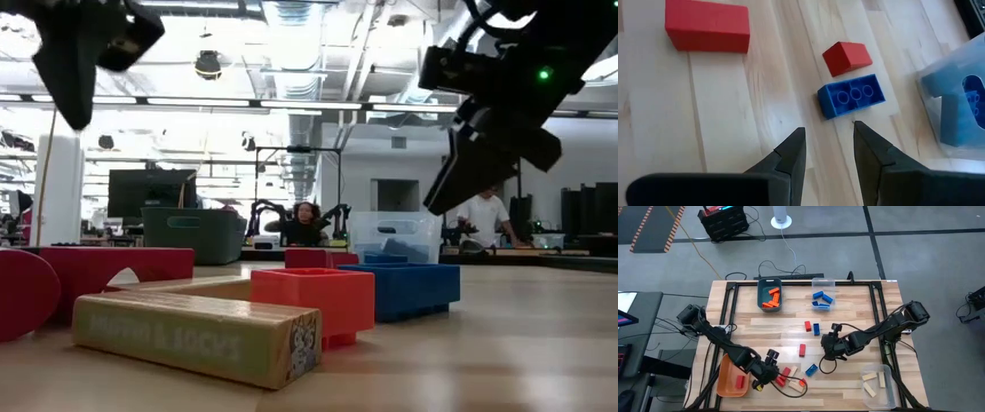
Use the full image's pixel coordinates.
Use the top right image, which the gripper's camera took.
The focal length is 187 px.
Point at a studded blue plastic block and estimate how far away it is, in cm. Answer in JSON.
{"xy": [851, 95], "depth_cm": 18.4}
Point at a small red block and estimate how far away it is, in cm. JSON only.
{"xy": [846, 57], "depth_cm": 19.1}
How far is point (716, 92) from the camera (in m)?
0.161
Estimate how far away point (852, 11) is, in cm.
24.7
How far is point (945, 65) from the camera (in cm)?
21.8
